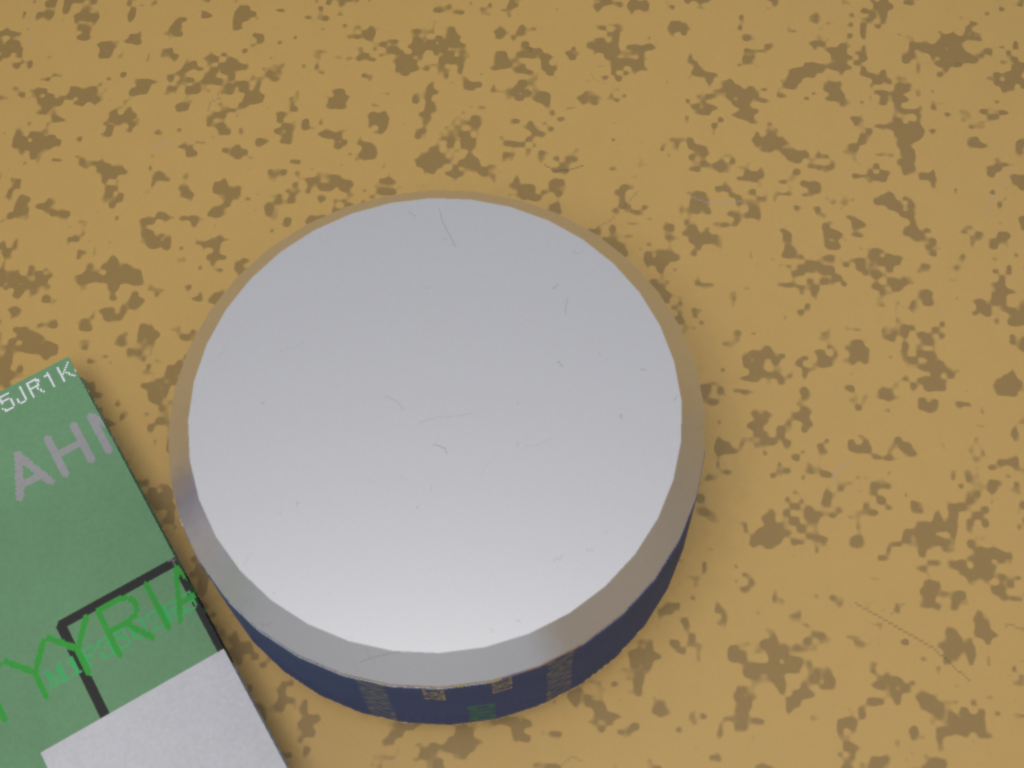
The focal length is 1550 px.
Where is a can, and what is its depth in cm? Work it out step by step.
Pixel: (439, 454)
Endpoints: (299, 229), (591, 676)
Apparent size = √((591 - 299)² + (676 - 229)²) = 534 px
Real size ≈ 8.7 cm
Distance from the camera = focal length · real size / apparent size = 1550 · 8.7 / 534 = 25.3 cm
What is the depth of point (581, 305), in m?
0.25
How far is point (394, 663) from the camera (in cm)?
22.7
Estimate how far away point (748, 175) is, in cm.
29.9
